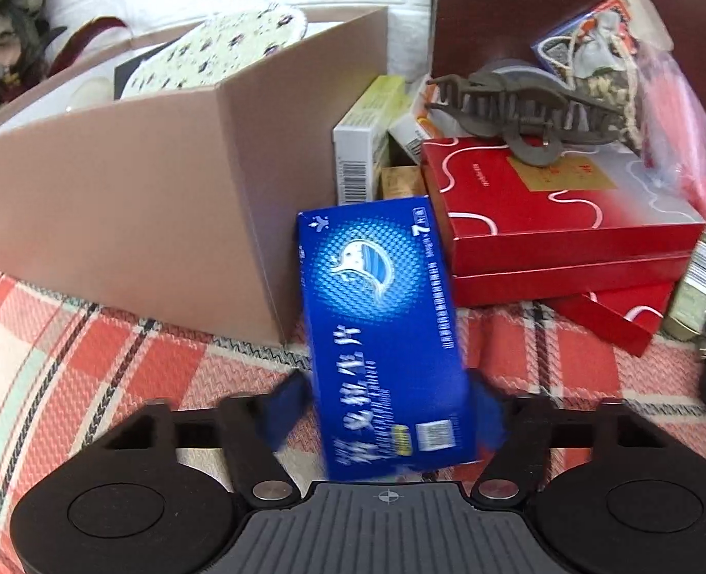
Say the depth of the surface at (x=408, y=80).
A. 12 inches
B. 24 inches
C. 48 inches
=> A
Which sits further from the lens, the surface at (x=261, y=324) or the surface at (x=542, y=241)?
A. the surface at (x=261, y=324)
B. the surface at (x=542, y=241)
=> A
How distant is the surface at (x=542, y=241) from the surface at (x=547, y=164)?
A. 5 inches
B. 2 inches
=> B
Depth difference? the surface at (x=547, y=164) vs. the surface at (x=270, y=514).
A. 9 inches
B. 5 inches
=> B
